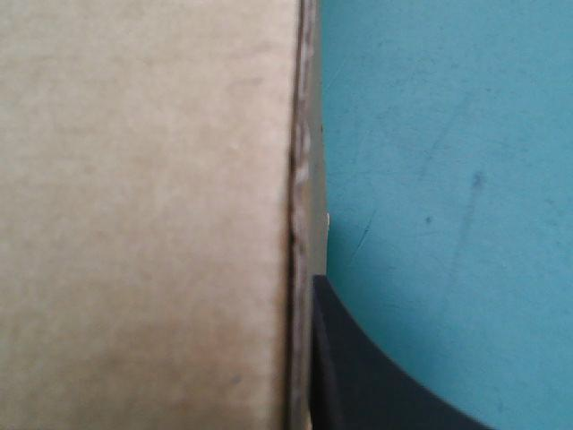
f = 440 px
which nearer the point at (373,391) vs the point at (508,219)	point at (373,391)
estimated depth of the point at (430,235) (cm)	26.1
distance camera to the point at (541,244) (cm)	24.7
